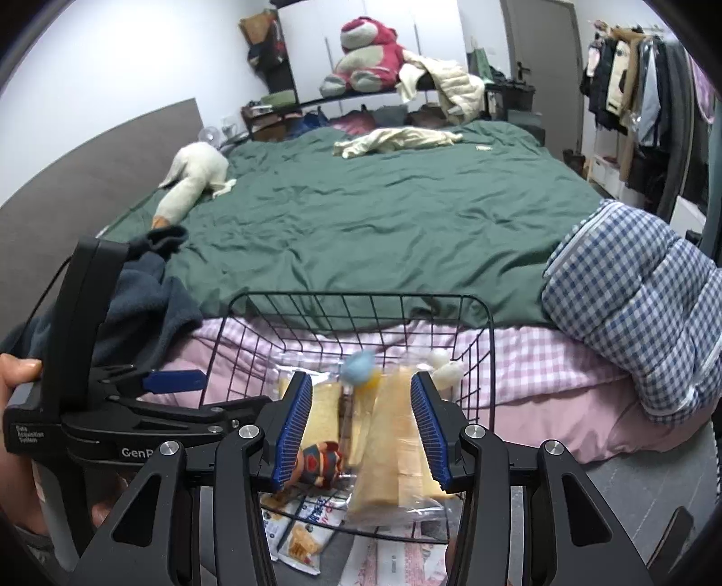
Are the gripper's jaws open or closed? They are open.
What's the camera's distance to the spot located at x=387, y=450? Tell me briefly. Depth: 21.5 cm.
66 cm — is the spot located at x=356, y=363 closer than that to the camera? Yes
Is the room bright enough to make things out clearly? Yes, the room is evenly lit and most things are easy to make out, though fine details look a little soft.
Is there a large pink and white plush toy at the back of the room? Yes, a large pink and white plush toy sits at the back of the room, beyond the bed.
